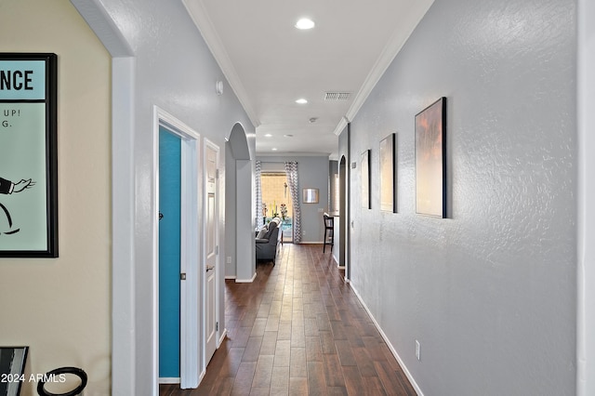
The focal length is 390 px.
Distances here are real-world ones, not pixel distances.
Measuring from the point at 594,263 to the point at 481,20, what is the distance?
122cm

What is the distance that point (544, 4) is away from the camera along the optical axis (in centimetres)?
132

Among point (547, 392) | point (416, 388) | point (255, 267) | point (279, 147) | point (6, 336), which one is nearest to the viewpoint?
point (547, 392)

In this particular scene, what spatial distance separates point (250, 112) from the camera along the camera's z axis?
573cm

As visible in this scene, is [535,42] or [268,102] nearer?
[535,42]

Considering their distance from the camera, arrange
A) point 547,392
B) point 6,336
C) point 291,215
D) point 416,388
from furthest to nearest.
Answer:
point 291,215 > point 416,388 > point 6,336 > point 547,392

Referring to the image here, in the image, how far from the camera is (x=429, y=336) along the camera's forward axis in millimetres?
2500

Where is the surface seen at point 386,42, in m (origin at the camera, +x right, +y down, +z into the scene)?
(0.76, -1.34, 3.33)

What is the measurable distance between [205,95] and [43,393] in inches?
88.6

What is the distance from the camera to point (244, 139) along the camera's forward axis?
5.53 m

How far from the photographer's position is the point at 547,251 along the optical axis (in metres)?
1.30

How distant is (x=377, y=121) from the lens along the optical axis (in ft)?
13.7

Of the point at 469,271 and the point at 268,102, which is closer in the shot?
the point at 469,271

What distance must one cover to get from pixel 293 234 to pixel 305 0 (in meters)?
9.94

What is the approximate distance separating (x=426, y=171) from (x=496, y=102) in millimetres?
873

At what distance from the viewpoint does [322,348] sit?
12.0 feet

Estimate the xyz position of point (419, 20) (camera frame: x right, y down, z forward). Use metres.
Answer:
(0.86, -1.24, 2.72)

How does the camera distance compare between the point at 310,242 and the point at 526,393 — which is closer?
the point at 526,393

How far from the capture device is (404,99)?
10.2 feet

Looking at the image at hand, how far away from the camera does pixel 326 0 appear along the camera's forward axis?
261cm

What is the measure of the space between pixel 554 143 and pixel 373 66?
2935mm

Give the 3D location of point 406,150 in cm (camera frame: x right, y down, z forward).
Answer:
(85, -37, 303)

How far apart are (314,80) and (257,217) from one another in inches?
311
